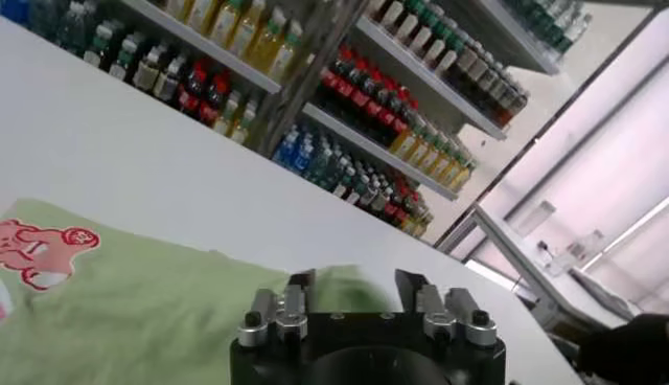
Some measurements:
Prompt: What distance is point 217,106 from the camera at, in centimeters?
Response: 125.1 cm

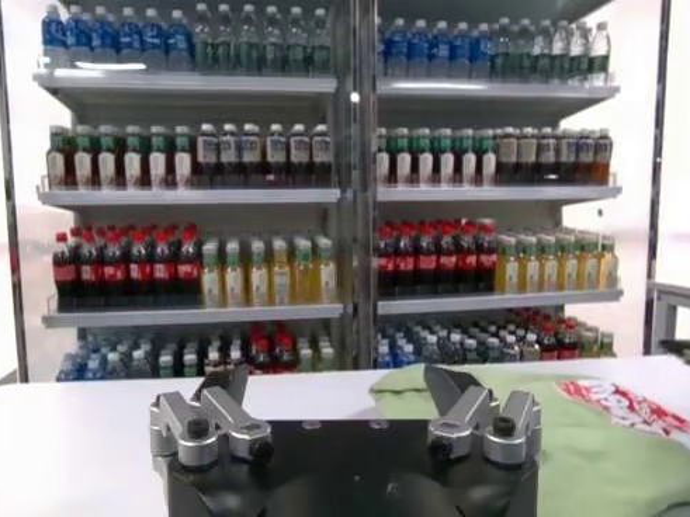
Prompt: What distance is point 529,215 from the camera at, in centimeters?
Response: 192.6 cm

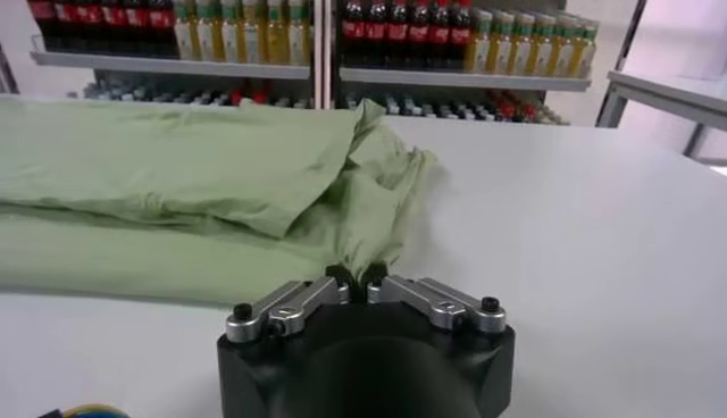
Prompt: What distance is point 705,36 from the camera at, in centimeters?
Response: 176.9 cm

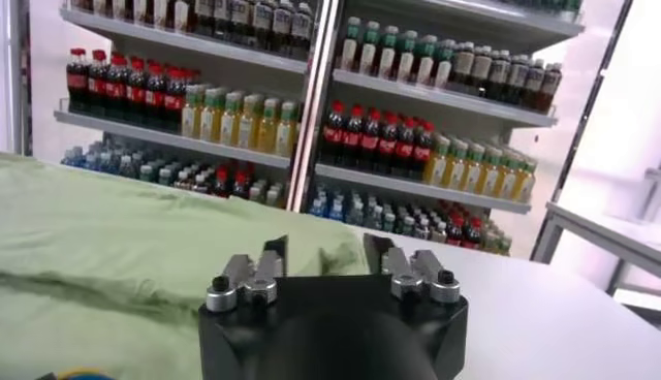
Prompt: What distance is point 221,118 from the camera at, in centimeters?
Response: 129.8 cm

